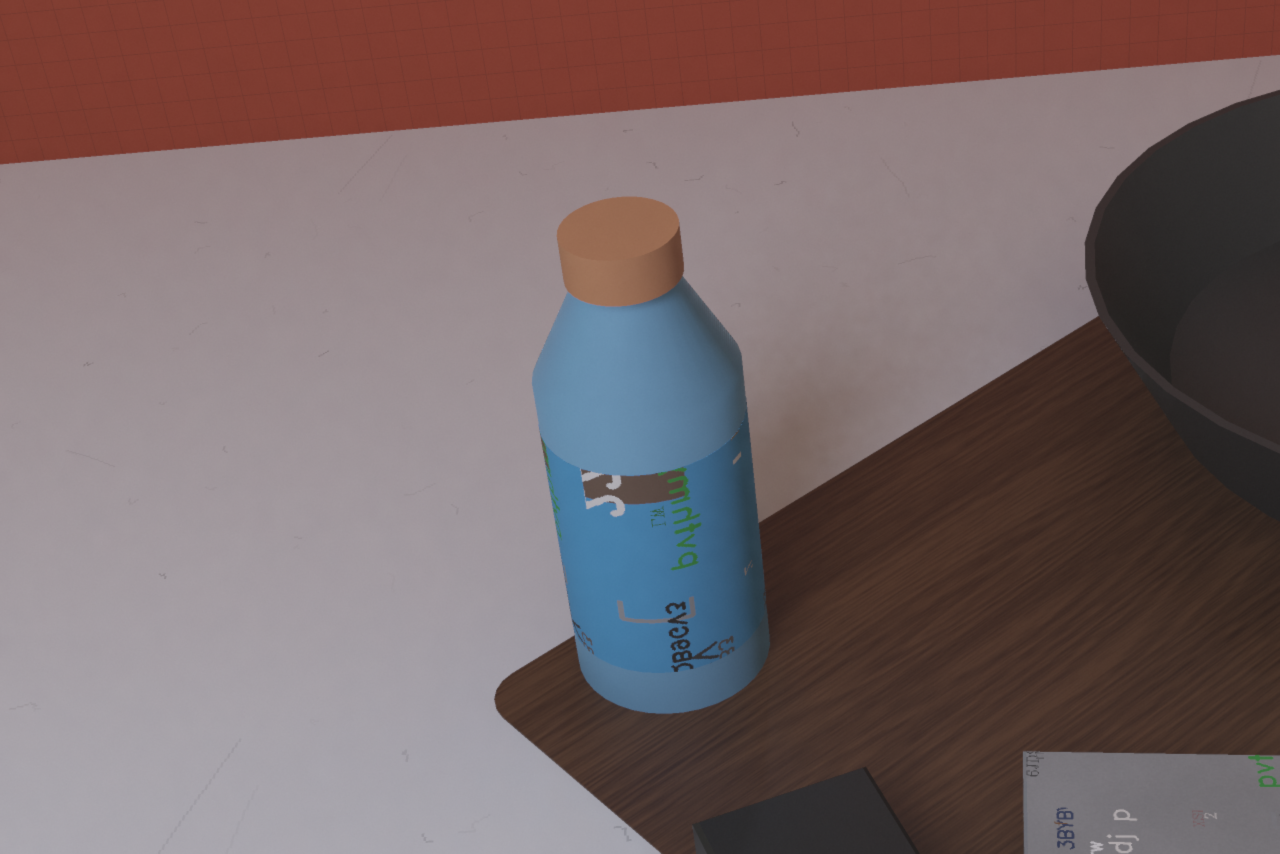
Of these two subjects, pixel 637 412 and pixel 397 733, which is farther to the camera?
pixel 397 733

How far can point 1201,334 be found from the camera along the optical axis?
0.686m

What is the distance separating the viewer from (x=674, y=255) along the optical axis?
0.516 m

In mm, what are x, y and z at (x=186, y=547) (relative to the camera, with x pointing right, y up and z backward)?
(-140, -37, -662)

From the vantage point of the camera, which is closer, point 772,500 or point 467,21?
point 772,500

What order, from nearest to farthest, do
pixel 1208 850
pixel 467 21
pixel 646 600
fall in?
pixel 1208 850 → pixel 646 600 → pixel 467 21

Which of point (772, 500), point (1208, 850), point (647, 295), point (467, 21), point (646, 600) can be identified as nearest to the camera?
point (1208, 850)

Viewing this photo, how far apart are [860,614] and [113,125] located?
24.67 inches

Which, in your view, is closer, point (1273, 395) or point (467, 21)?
point (1273, 395)

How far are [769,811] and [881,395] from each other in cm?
20.7

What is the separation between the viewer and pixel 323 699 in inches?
23.58

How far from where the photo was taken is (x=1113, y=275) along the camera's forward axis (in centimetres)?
66.3

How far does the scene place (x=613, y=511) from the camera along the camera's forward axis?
0.539m

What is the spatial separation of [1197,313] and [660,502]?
24.5 centimetres

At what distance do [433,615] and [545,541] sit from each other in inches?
1.72

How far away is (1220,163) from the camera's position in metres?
0.716

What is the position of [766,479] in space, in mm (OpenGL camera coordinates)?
(39, -16, -658)

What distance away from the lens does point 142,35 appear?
1.062 m

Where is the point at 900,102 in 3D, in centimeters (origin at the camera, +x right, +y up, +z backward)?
(10.3, 12.8, -84.4)

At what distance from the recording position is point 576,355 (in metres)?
0.525

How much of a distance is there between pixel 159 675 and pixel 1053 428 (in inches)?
10.99

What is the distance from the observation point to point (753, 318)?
2.398ft

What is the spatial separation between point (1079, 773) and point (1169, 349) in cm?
21.6
